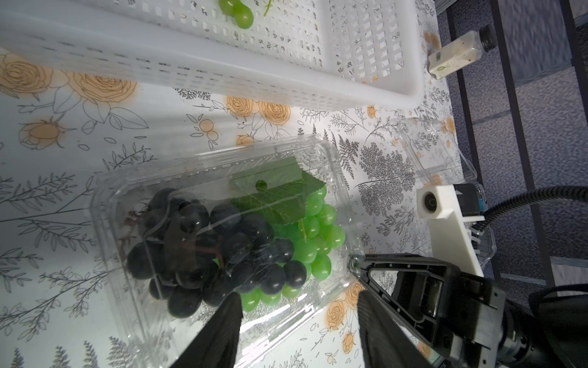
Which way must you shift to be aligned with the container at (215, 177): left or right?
left
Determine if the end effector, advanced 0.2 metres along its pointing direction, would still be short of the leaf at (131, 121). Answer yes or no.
No.
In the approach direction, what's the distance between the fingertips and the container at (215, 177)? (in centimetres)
11
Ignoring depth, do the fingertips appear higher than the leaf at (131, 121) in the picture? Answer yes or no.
No.
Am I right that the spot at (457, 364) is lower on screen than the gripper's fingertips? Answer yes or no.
Yes.
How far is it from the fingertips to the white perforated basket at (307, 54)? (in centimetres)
27
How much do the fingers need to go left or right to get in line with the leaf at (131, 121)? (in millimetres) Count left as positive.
+133
